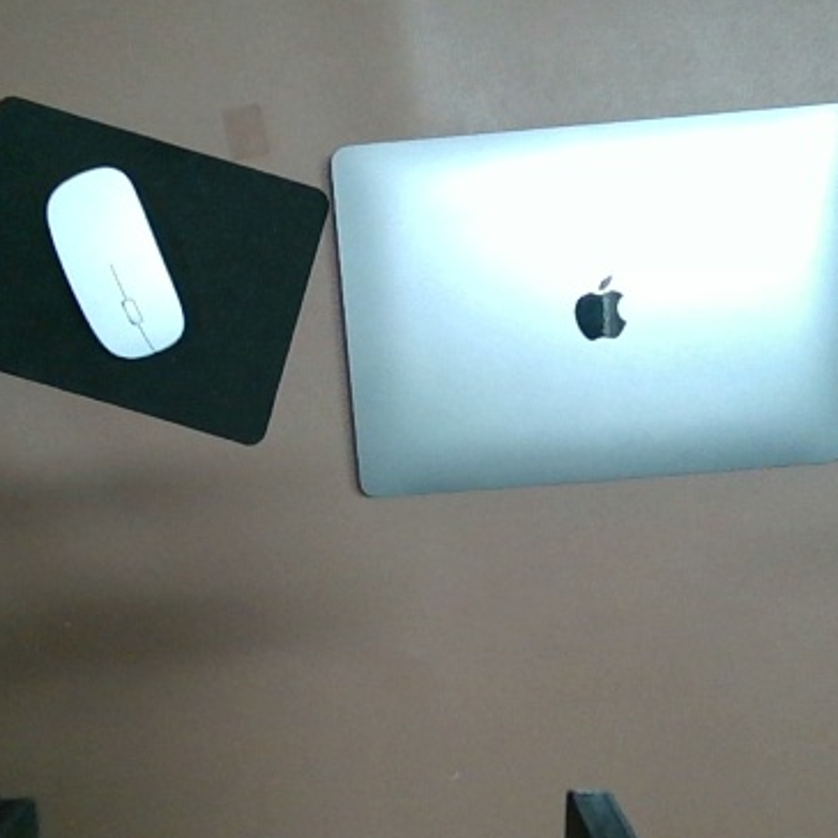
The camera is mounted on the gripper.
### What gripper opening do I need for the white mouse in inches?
Close to 2.2 inches.

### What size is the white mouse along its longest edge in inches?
4.4 inches.

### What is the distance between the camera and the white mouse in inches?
20.4 inches from the camera.

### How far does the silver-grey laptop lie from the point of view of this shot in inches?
Close to 21.1 inches.

